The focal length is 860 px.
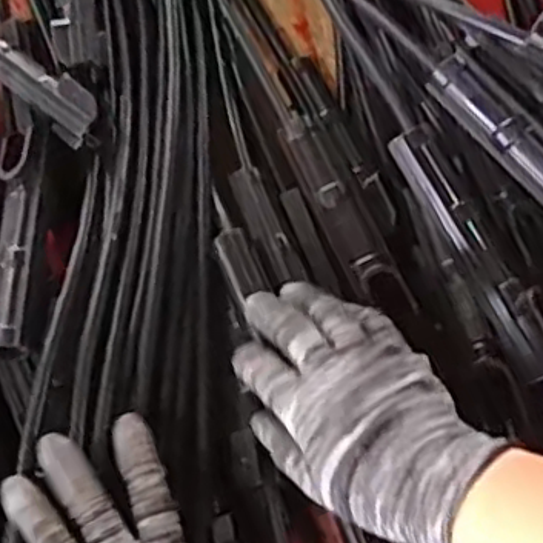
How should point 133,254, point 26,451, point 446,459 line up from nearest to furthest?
point 446,459, point 26,451, point 133,254

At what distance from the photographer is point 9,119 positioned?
1.887 ft

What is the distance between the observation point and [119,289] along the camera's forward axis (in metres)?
0.502

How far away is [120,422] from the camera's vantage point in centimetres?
46.9

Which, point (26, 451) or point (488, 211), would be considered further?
point (488, 211)

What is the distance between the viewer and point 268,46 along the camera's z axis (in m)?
0.619

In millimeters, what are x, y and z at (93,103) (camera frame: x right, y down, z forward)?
(-111, -105, 523)

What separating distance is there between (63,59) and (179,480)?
276mm

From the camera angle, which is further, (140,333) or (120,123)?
(120,123)

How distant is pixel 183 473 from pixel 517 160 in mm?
257

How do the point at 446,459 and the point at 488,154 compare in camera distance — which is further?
the point at 488,154

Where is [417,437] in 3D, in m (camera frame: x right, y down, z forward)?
(0.065, 0.074, 0.409)

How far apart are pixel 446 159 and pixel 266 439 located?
0.189 m

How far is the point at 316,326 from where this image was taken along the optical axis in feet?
1.472

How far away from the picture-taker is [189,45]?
1.940 feet

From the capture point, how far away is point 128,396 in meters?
0.483

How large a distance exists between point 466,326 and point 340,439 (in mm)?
141

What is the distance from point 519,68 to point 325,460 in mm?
254

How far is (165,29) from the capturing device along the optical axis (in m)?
0.593

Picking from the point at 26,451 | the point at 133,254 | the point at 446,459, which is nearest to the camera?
the point at 446,459

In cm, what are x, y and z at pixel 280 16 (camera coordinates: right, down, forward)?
(0.7, -19.3, 64.3)

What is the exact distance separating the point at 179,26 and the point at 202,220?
0.502 feet

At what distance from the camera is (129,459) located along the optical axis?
459 mm
